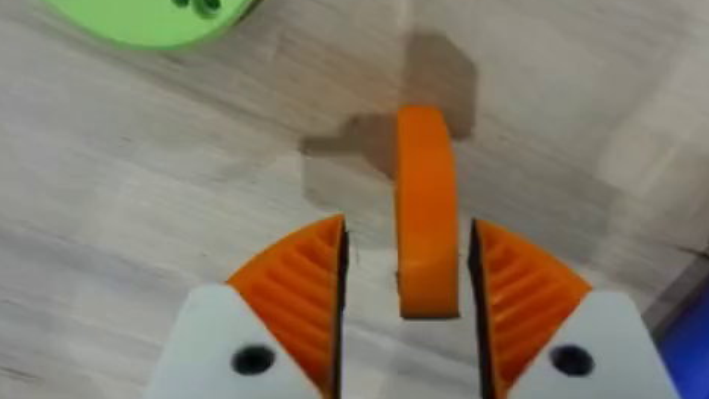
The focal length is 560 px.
In this image, the depth of the surface at (655,67) is roughly 23 centimetres.
Of the surface at (134,208) and the surface at (451,37), the one sitting further away is the surface at (134,208).
The estimated distance from the surface at (116,267) to the surface at (267,194) is 9 centimetres.
The vector from the surface at (565,248) to the surface at (655,67) has a length of 10 centimetres.
The range from the camera to the surface at (565,248) is 28 centimetres.
